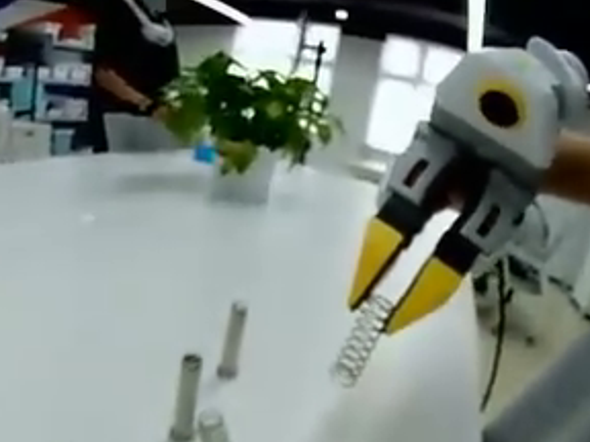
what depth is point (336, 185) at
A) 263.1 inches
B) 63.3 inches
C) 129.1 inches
B
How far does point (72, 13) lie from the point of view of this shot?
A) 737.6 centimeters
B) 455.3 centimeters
B
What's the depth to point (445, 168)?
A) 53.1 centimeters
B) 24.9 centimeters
B
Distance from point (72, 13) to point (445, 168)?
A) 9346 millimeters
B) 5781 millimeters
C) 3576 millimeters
B
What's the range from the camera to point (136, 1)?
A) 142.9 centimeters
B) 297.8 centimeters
A
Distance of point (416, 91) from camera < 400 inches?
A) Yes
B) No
A
